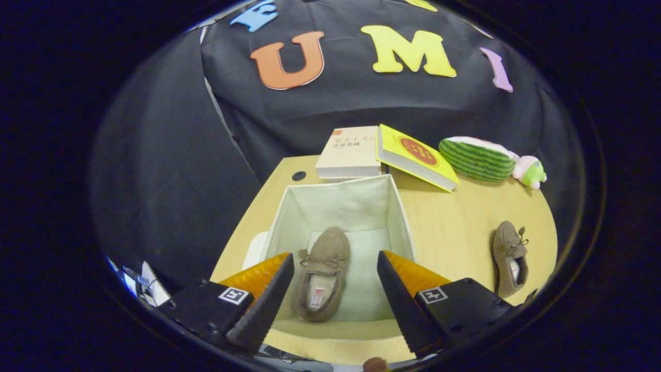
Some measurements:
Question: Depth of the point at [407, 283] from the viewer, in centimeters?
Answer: ~8.5 cm.

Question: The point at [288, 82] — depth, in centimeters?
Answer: ~55.9 cm.

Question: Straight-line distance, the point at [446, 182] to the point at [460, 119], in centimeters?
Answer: ~42.7 cm.

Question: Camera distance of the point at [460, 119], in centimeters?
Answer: ~51.0 cm.

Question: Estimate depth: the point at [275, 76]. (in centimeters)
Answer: ~54.1 cm.

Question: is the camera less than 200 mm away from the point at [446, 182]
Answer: No.

